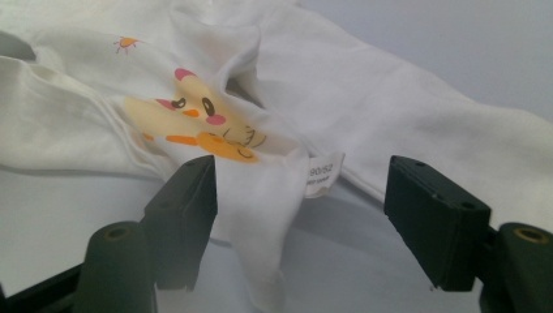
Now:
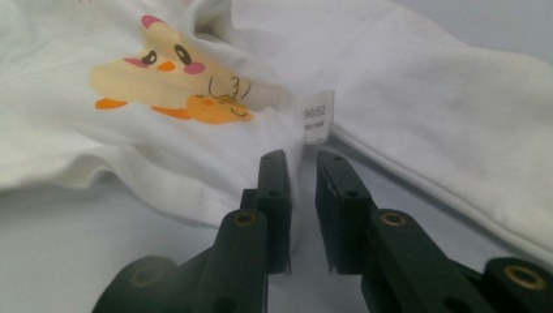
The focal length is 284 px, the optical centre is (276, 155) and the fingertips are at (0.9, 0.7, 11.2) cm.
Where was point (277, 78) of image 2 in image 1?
[294, 134]
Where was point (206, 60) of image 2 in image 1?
[229, 114]
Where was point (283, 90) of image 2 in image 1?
[297, 144]
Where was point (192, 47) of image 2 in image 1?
[219, 101]
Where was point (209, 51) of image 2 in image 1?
[235, 106]
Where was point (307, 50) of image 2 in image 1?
[323, 101]
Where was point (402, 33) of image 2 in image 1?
[411, 88]
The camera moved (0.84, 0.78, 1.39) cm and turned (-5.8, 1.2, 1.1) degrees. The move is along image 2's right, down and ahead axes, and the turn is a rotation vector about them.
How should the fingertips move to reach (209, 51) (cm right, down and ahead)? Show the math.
Same point in image 1: (235, 106)
Lens distortion: small
Corrected for the turn = (235, 106) rotated by (5.8, -1.2, -1.1) degrees = (227, 76)
Shift in y = 76 - 51 = 25 px
Pixels from centre = 76 - 155 = -79 px
Depth = (focal length * move down - pixels from centre * move ahead) / shift = (284 * 0.78 - (-79) * 1.39) / 25 = (221.52 - (-109.81)) / 25 = 331.33 / 25 = 13.3 cm
Right of the camera = (x - centre x) * depth / focal length = (209 - 276) * 13.3 / 284 = -3.1 cm
Down from the camera = (y - centre y) * depth / focal length = (51 - 155) * 13.3 / 284 = -4.9 cm
Offset = (right, down, depth) - fingertips = (-3.1, -4.9, 13.3) - (0.9, 0.7, 11.2) = (-4.0, -5.6, 2.1) cm
If I closed now, would that point be between the fingertips? no
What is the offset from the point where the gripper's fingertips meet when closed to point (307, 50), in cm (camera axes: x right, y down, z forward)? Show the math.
Same point in image 1: (323, 101)
Lens distortion: small
Corrected for the turn = (323, 101) rotated by (5.8, -1.2, -1.1) degrees = (317, 70)
Shift in y = 70 - 50 = 20 px
Pixels from centre = 70 - 155 = -85 px
Depth = (focal length * move down - pixels from centre * move ahead) / shift = (284 * 0.78 - (-85) * 1.39) / 20 = (221.52 - (-118.15)) / 20 = 339.67 / 20 = 17.0 cm
Right of the camera = (x - centre x) * depth / focal length = (307 - 276) * 17.0 / 284 = 1.9 cm
Down from the camera = (y - centre y) * depth / focal length = (50 - 155) * 17.0 / 284 = -6.3 cm
Offset = (right, down, depth) - fingertips = (1.9, -6.3, 17.0) - (0.9, 0.7, 11.2) = (1.0, -7.0, 5.8) cm
If I closed now, would that point be between the fingertips? no
